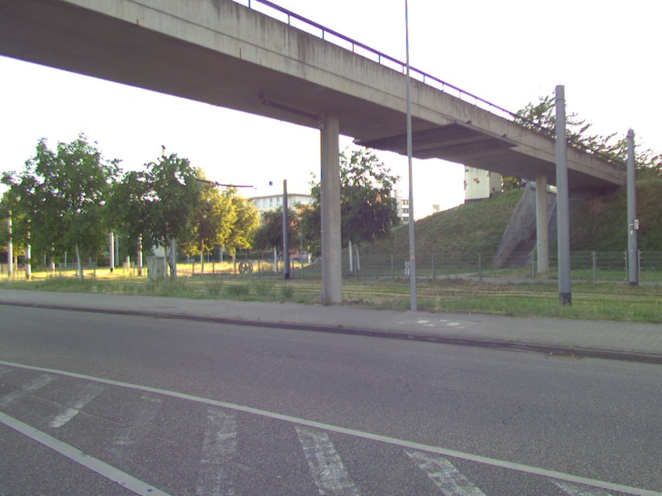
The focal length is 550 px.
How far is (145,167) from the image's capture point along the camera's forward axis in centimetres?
2371

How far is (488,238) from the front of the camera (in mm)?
40084

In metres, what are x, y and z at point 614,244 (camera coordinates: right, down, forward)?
(17.31, -0.22, 33.03)

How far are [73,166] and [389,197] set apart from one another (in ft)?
59.8

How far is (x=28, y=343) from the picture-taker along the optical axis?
10.3 m

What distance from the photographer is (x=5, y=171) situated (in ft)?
88.0

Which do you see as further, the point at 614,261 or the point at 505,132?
the point at 614,261

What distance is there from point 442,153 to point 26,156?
788 inches

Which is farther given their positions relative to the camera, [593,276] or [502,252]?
[502,252]

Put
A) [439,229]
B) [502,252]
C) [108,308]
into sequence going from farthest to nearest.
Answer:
[439,229] > [502,252] > [108,308]

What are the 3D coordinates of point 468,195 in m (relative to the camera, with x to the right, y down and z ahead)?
(11.86, -4.42, 46.99)

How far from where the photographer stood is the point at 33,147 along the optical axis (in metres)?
28.9

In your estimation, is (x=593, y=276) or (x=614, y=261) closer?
(x=593, y=276)

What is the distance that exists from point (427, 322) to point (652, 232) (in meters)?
26.6

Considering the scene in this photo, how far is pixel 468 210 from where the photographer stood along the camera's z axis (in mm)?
44815

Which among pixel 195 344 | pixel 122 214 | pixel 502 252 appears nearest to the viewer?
pixel 195 344

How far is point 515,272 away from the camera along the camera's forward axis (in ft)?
101

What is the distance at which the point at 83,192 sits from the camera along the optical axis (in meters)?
29.4

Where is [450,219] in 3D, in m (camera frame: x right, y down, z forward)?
(9.87, -2.24, 44.80)

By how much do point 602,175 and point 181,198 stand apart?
26.2 metres

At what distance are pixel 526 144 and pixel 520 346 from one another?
59.6 ft

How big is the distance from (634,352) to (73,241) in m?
25.6

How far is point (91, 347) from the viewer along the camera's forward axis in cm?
989
